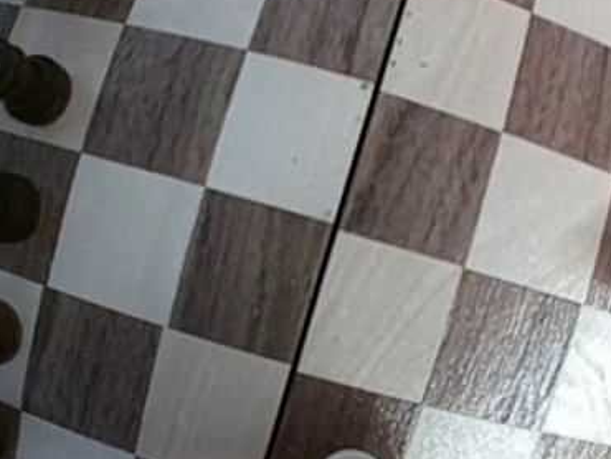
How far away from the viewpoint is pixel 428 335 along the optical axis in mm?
113

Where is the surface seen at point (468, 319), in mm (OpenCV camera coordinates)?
(34, 19, 113)

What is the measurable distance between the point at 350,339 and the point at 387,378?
12mm

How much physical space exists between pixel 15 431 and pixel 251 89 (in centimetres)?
9.6

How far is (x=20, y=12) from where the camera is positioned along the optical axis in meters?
0.118

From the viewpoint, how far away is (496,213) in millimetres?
114

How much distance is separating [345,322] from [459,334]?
2.4 centimetres

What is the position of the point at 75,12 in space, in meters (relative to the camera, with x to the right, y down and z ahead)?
(-0.055, -0.051, 0.117)

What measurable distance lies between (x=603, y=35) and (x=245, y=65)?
0.276 feet

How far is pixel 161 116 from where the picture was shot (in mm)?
116

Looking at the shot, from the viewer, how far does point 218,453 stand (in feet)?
0.371

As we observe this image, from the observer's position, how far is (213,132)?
11.5 centimetres

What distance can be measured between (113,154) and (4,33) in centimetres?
4.5

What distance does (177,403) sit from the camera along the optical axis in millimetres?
114

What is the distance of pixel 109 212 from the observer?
0.115 m

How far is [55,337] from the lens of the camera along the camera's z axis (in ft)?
0.377

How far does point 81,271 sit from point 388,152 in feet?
0.233

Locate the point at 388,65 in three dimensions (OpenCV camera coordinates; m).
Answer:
(0.018, -0.035, 0.115)
